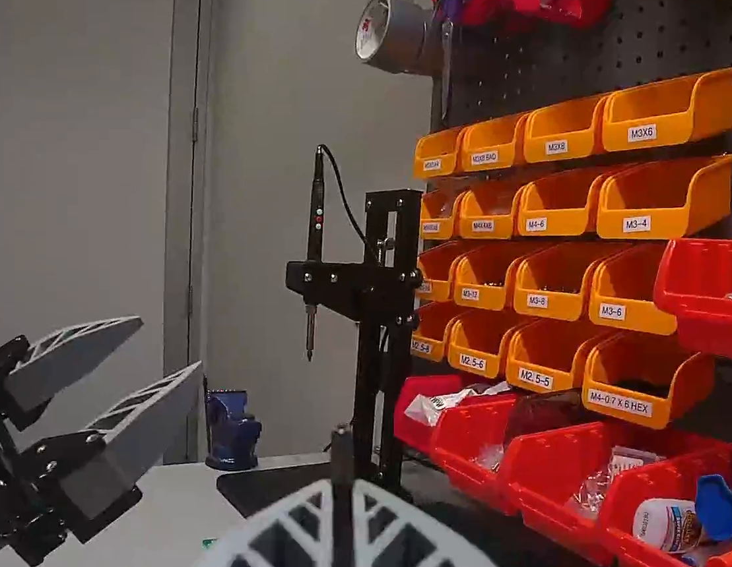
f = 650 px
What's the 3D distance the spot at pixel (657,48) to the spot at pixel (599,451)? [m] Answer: 0.383
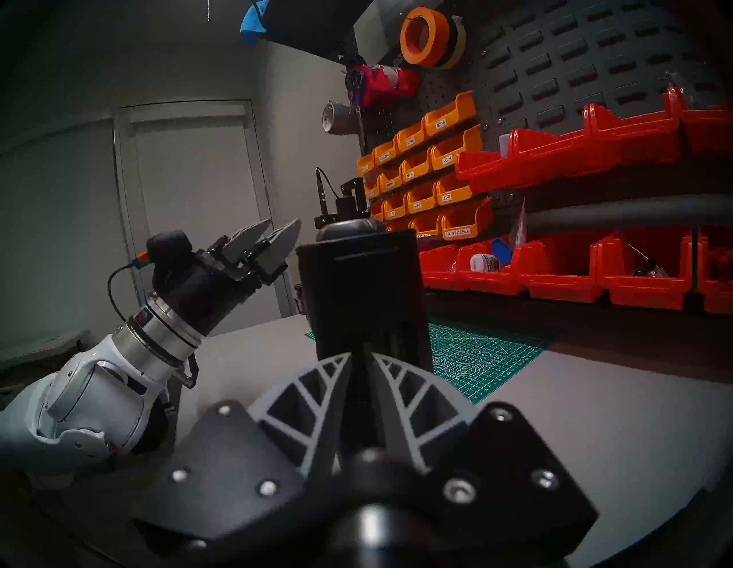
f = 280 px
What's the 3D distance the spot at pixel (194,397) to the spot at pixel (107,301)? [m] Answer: 2.080
